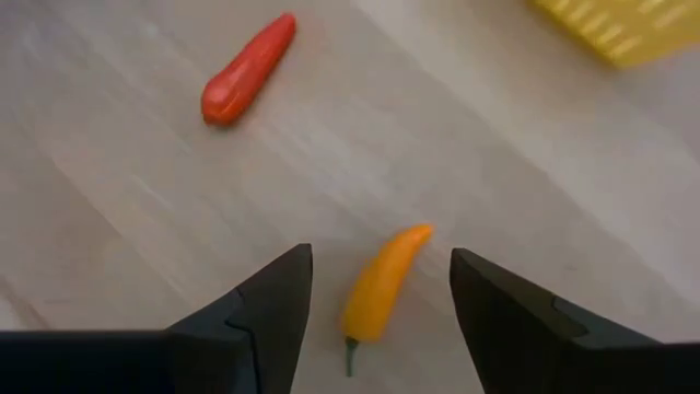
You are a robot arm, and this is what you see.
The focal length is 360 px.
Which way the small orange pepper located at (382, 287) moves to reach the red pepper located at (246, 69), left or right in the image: left.
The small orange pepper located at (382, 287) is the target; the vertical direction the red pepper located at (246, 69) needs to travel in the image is down.
